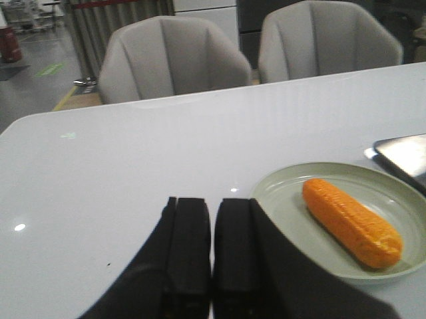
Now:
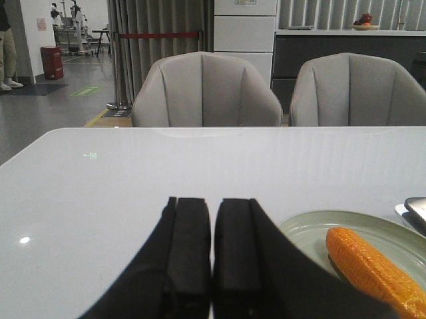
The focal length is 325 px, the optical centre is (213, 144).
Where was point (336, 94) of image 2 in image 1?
[303, 44]
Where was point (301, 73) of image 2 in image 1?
[265, 27]
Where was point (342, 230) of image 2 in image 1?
[316, 182]
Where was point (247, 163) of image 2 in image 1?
[221, 128]
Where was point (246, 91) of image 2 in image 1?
[213, 52]
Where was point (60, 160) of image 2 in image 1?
[31, 151]
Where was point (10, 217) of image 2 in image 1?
out of view
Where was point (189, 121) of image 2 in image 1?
[160, 91]
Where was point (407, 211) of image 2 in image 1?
[375, 154]
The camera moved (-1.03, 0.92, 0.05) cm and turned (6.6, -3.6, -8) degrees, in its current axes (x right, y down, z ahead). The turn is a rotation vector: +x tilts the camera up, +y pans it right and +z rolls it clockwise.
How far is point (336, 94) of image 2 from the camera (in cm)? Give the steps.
Match in image 1: (303, 44)
Lens distortion: small
With the camera's turn undone = (303, 44) rotated by (-6.6, 3.6, 8) degrees = (333, 97)
Shift in x = 333 - 336 = -3 px, too small to triangulate
Estimated depth ~ 114.7 cm
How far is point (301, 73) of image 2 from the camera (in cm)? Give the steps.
Match in image 1: (265, 27)
Lens distortion: small
With the camera's turn undone = (265, 27) rotated by (-6.6, 3.6, 8) degrees = (297, 76)
Shift in x = 297 - 301 = -4 px, too small to triangulate
Estimated depth ~ 113.8 cm
